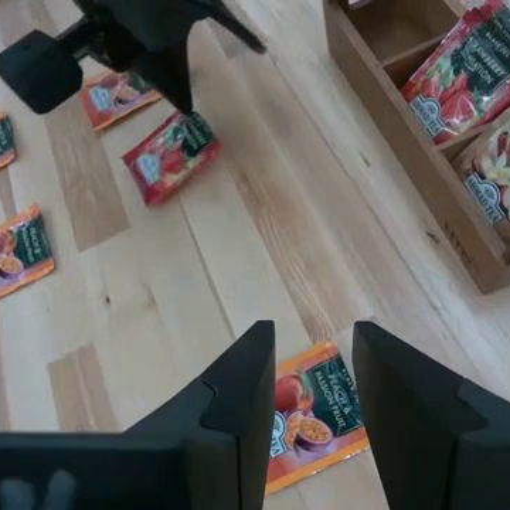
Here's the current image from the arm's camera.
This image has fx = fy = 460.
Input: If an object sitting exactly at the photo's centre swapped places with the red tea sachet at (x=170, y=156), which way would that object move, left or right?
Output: left
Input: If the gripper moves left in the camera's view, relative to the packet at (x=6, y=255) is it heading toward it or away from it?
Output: toward it
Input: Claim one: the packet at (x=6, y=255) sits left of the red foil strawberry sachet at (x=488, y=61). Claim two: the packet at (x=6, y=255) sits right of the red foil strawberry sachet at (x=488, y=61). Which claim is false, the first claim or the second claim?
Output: the second claim
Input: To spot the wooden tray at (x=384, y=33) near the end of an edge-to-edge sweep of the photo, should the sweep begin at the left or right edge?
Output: left
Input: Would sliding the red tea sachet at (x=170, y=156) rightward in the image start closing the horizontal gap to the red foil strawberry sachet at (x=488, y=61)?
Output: yes
